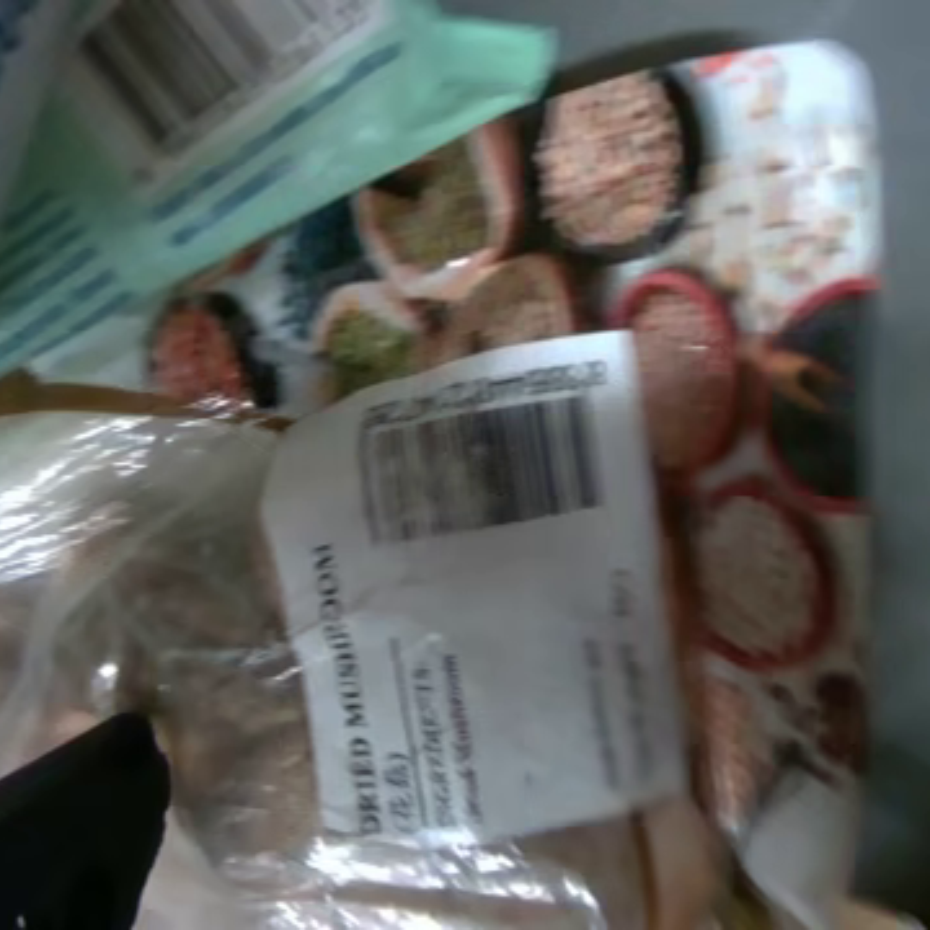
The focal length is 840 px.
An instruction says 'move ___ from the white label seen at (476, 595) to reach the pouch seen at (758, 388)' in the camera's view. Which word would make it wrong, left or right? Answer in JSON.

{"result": "left"}

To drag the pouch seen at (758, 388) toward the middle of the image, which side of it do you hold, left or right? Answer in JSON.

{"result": "left"}

